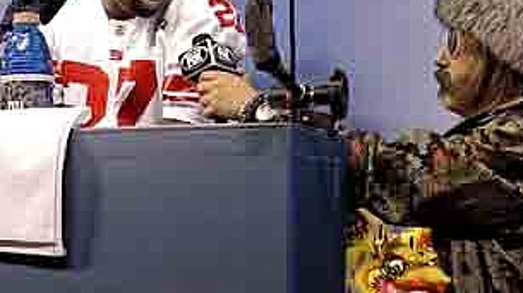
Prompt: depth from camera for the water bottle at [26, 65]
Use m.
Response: It's roughly 2.311 metres from the lens.

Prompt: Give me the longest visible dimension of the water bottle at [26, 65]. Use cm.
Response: Best guess, 17.7 centimetres.

